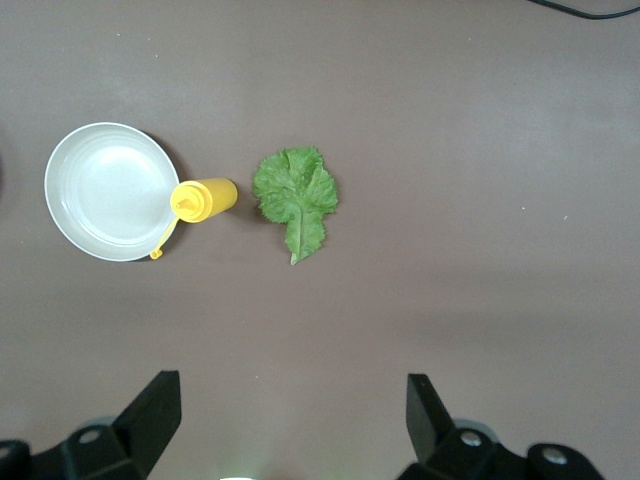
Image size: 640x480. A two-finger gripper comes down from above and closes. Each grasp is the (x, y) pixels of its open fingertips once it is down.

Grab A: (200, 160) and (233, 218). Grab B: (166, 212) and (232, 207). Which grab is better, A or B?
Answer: B

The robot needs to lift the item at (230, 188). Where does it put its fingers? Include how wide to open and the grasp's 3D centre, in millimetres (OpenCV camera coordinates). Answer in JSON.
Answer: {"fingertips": [[190, 172], [206, 227]], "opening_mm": 66, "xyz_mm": [-145, -48, 451]}

